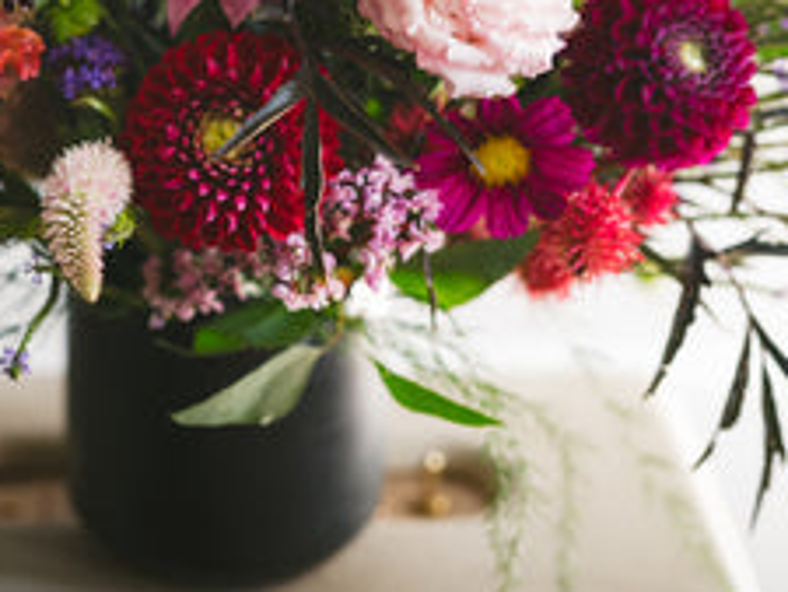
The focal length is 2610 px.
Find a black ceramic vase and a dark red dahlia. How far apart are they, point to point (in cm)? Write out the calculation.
Black ceramic vase: at (215, 467), depth ≈ 116.6 cm
Dark red dahlia: at (197, 134), depth ≈ 98.4 cm
Offset across the image ≈ 15.8 cm
Depth offset = 116.6 - 98.4 = 18.2 cm
Distance = √(offset across the image² + depth offset²) = √(15.8² + 18.2²) = 24.1 cm
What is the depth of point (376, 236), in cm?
100.0
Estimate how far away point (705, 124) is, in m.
0.996
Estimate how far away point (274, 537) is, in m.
1.185
